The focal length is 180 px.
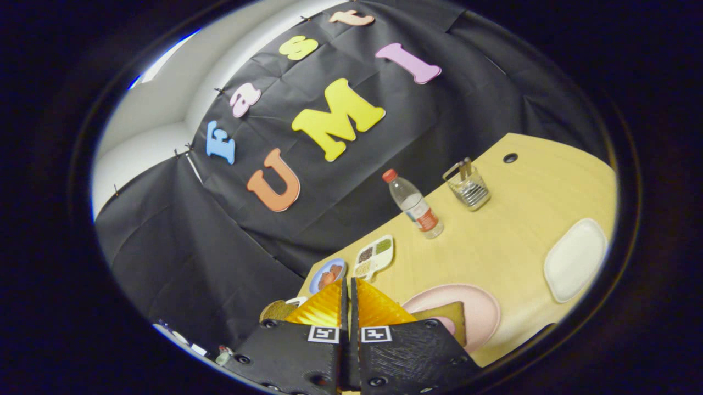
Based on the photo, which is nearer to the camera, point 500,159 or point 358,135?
point 500,159

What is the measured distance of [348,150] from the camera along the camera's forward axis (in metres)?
0.75

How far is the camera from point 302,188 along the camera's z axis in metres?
0.84

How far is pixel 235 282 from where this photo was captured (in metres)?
0.71

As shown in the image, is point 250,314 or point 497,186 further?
point 250,314

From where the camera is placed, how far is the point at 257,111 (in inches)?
27.83

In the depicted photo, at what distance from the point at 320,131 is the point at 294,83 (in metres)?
0.35

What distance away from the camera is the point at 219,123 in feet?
2.43

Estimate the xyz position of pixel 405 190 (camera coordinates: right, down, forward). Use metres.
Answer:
(0.112, -0.026, 0.398)

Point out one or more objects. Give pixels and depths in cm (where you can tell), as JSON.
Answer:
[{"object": "small blue dish", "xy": [327, 274], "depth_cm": 64.7}, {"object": "white tray", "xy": [575, 259]}, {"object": "wire holder", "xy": [468, 188]}, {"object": "pink plate", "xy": [480, 312]}, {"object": "tabletop", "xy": [494, 247], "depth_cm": 26.9}, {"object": "divided tray", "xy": [375, 255], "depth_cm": 55.4}]

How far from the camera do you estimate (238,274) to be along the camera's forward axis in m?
0.75

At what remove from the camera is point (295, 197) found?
857 mm

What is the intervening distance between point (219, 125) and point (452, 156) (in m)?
1.33

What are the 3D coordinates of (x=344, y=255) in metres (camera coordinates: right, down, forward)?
(-0.053, 0.278, 0.732)

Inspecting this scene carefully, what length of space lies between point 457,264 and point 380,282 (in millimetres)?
223

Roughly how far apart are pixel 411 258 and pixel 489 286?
0.25 meters

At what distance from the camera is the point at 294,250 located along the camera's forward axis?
3.210 ft
